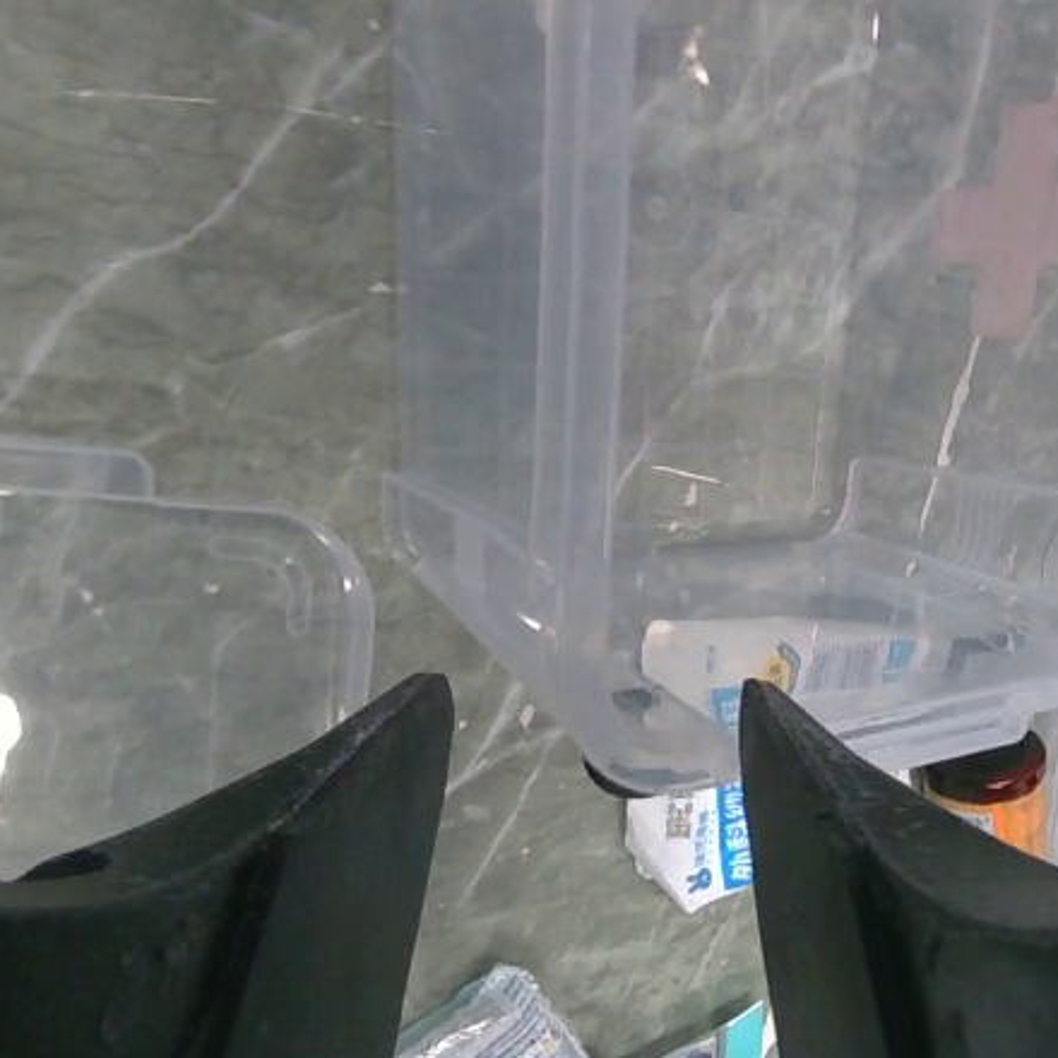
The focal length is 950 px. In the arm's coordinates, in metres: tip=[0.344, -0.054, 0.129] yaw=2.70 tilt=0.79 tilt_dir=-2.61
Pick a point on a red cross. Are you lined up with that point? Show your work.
Red cross: pixel (1030, 217)
Where the gripper would land if lowered straight down: (627, 695)
Offset right in the picture ≈ 0.223 m
Offset up in the picture ≈ 0.100 m
Picture right, in the arm's axes = (cos(yaw), sin(yaw)) = (cos(2.70), sin(2.70)) = (-0.904, 0.427)
Picture up, in the arm's axes = (-sin(yaw), cos(yaw)) = (-0.427, -0.904)
Move = offset right × picture right + offset up × picture up = 0.223 × (-0.904, 0.427) + 0.100 × (-0.427, -0.904) = (-0.244, 0.005) m
New position = tip + move = (0.344, -0.054) + (-0.244, 0.005) = (0.100, -0.049) m
Distance to move = √((-0.244)² + 0.005²) = 0.244 m
Lined up (within 0.02 m)? 0.244 ≥ 0.02, so no
